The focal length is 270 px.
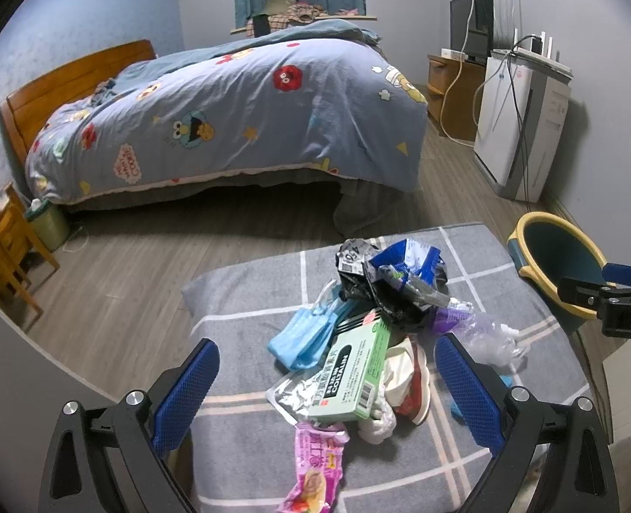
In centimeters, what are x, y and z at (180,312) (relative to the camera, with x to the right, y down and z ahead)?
(-36.2, 14.7, 64.6)

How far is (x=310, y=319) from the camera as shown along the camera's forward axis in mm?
318

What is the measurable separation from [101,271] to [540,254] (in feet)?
4.523

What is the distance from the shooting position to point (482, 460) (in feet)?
0.612

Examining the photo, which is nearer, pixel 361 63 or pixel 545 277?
pixel 545 277

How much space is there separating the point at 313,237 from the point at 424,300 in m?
0.571

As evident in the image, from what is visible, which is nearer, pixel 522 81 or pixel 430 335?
pixel 430 335

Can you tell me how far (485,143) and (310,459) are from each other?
4.328 ft

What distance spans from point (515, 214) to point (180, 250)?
48.60 inches

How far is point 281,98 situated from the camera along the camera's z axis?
594 mm

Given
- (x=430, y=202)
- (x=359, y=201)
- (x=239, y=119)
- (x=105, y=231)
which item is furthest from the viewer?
(x=105, y=231)

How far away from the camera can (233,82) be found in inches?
23.29

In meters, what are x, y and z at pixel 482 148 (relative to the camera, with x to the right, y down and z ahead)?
(0.784, -0.523, 1.024)

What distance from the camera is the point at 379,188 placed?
30.13 inches

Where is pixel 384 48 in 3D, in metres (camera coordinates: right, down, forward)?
(0.723, -2.294, 2.243)

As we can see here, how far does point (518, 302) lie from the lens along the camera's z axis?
31.8 centimetres

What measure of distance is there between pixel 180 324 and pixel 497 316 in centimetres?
68.8

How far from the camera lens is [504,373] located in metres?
0.255

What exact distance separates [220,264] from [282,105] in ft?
1.553

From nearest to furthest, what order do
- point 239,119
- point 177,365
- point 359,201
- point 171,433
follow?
point 171,433 → point 177,365 → point 239,119 → point 359,201

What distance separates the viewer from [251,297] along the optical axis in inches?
14.94

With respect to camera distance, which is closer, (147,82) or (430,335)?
(430,335)

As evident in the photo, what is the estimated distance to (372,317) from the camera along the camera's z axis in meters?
0.283
